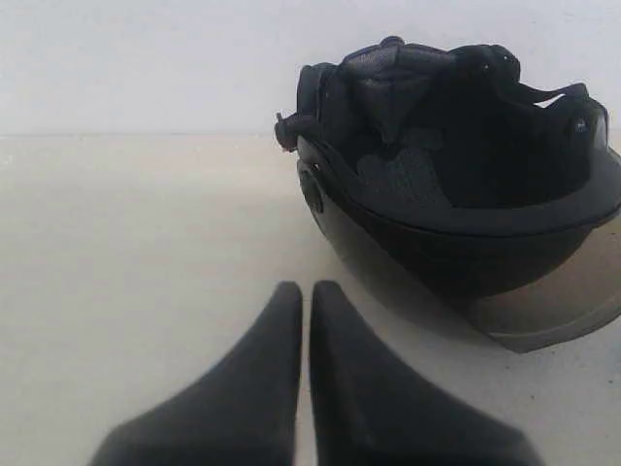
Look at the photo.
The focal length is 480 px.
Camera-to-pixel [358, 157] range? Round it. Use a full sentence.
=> Along the camera's viewing axis, pixel [358, 157] is 48cm out.
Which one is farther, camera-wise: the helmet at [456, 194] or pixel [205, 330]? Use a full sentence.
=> Out of the helmet at [456, 194] and pixel [205, 330], the one further from the camera is the helmet at [456, 194].
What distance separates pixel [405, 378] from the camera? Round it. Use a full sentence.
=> The z-distance from the camera to pixel [405, 378] is 7cm.
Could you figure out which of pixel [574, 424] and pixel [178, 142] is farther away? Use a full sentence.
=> Between pixel [574, 424] and pixel [178, 142], the greater distance from the camera belongs to pixel [178, 142].
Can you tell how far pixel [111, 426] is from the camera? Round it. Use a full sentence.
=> The estimated depth of pixel [111, 426] from the camera is 30cm.
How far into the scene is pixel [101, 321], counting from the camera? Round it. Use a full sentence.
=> The estimated depth of pixel [101, 321] from the camera is 38cm.
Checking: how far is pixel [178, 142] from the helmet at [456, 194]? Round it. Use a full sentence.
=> The actual distance between pixel [178, 142] and the helmet at [456, 194] is close to 39cm.
